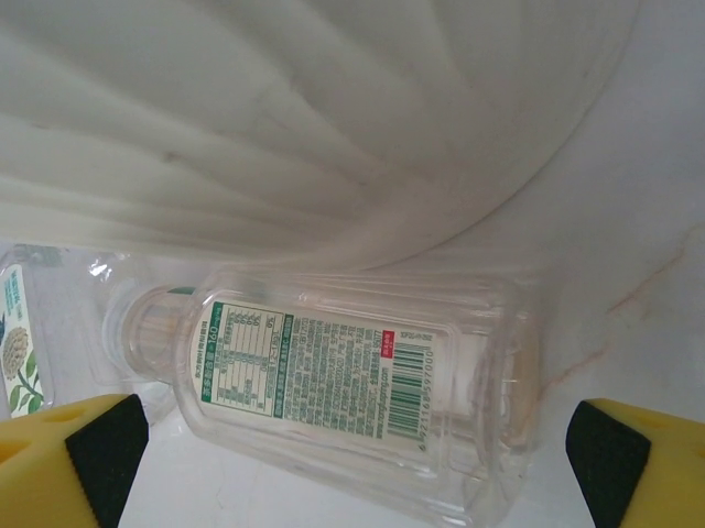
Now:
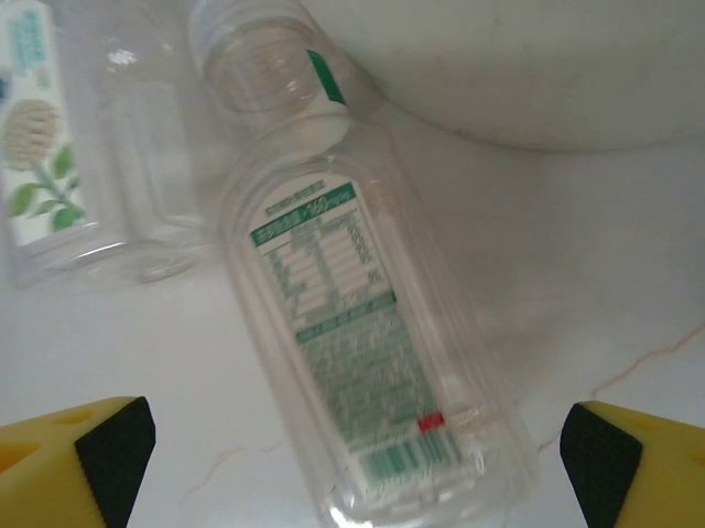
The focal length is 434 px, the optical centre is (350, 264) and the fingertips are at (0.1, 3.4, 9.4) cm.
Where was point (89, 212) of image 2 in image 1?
[46, 396]
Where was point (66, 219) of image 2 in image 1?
[35, 404]
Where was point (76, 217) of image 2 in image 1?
[39, 401]
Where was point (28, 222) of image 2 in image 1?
[19, 412]
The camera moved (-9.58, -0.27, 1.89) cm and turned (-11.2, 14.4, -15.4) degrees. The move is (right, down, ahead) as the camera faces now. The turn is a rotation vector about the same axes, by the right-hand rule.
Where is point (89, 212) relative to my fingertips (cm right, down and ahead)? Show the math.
In image 1: (46, 396)
Lens distortion: small
Corrected for the turn = (46, 396) rotated by (11.2, -14.4, 15.4) degrees = (-165, 210)
Parallax in x = -165 - 89 = -254 px
Pixels from centre = -165 - 350 = -515 px
Depth = (focal length · move right - pixels from centre · move ahead) / parallax = (434 · (-9.58) - (-515) · 1.89) / (-254) = (-4157.72 - (-973.35)) / (-254) = -3184.37 / (-254) = 12.5 cm
Right of the camera = (x - centre x) · depth / focal length = (89 - 350) · 12.5 / 434 = -7.5 cm
Down from the camera = (y - centre y) · depth / focal length = (212 - 264) · 12.5 / 434 = -1.5 cm
Offset = (right, down, depth) - fingertips = (-7.5, -1.5, 12.5) - (0.1, 3.4, 9.4) = (-7.6, -4.9, 3.1) cm
Is that point where the fingertips would close? no
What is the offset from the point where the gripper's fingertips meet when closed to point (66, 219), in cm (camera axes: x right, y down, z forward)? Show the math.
In image 1: (35, 404)
Lens distortion: small
Corrected for the turn = (35, 404) rotated by (11.2, -14.4, 15.4) degrees = (-183, 215)
Parallax in x = -183 - 66 = -249 px
Pixels from centre = -183 - 350 = -533 px
Depth = (focal length · move right - pixels from centre · move ahead) / parallax = (434 · (-9.58) - (-533) · 1.89) / (-249) = (-4157.72 - (-1007.37)) / (-249) = -3150.35 / (-249) = 12.7 cm
Right of the camera = (x - centre x) · depth / focal length = (66 - 350) · 12.7 / 434 = -8.3 cm
Down from the camera = (y - centre y) · depth / focal length = (219 - 264) · 12.7 / 434 = -1.3 cm
Offset = (right, down, depth) - fingertips = (-8.3, -1.3, 12.7) - (0.1, 3.4, 9.4) = (-8.4, -4.7, 3.3) cm
Is that point where the fingertips would close? no
